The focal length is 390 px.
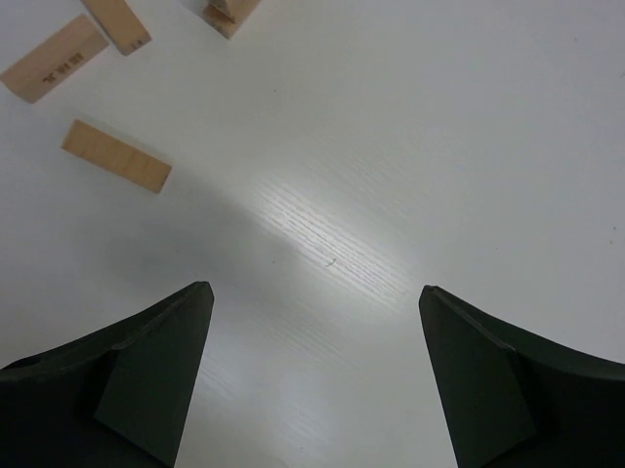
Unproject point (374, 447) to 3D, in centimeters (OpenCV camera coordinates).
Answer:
(5.1, 19.4, 35.5)

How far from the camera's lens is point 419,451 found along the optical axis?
14.30 inches

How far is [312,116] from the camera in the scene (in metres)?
0.328

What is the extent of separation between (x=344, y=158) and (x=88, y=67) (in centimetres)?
21.5

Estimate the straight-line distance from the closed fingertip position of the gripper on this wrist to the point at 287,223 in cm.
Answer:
18.5

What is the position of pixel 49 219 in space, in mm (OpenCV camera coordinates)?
(-210, -15, 296)

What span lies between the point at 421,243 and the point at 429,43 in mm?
181

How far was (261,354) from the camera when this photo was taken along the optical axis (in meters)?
0.331

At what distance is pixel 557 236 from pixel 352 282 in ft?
0.700

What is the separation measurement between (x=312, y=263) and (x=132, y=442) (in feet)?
0.826

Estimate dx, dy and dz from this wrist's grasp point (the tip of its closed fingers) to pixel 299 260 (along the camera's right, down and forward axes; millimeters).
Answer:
(-15, -3, 184)

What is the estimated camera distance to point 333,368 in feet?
1.127

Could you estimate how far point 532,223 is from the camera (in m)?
0.372

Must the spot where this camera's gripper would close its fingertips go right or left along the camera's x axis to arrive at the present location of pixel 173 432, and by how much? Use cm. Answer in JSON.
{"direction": "left", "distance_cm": 4.0}

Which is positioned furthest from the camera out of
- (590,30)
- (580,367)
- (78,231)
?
(590,30)

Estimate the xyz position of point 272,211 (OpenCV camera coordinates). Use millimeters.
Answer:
(-40, -24, 327)

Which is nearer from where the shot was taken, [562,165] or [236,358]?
[236,358]

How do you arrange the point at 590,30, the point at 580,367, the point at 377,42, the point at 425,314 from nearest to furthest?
1. the point at 580,367
2. the point at 425,314
3. the point at 377,42
4. the point at 590,30

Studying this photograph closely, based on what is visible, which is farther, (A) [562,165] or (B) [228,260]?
(A) [562,165]

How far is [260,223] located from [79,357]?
25.1 centimetres

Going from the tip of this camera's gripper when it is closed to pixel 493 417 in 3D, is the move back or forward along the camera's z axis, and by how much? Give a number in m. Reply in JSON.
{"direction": "back", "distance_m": 0.062}

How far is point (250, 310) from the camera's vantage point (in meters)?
0.328

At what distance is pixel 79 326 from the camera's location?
303mm

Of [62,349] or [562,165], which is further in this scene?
[562,165]

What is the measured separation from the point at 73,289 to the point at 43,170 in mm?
95

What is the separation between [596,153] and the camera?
38.0 cm

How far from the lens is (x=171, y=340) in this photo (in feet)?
0.359
